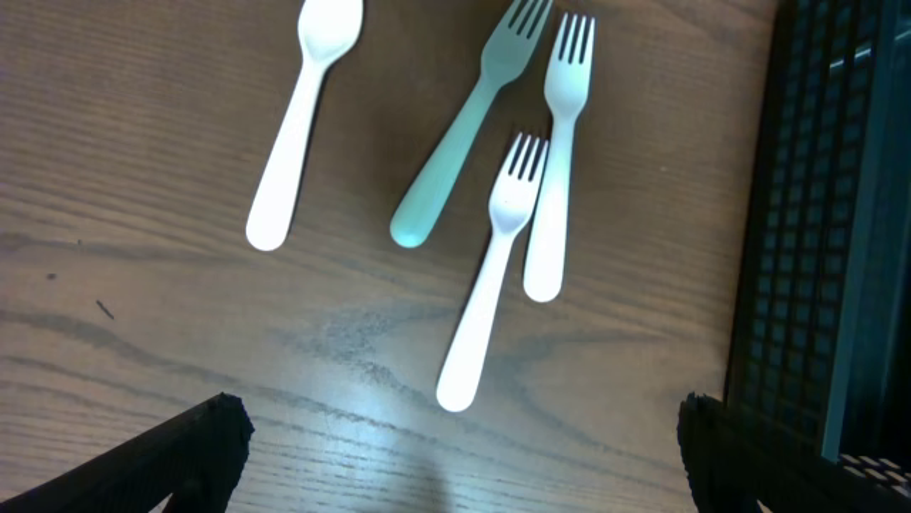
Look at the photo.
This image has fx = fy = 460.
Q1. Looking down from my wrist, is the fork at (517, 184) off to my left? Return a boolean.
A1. False

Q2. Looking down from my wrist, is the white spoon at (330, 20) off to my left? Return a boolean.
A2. True

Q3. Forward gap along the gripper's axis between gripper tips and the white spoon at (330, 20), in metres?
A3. Around 0.215 metres.

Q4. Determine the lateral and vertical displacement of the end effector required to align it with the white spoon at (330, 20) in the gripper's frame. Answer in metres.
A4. Left by 0.070 metres, up by 0.078 metres.

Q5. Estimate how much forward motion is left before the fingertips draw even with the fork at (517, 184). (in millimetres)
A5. Around 185 millimetres.

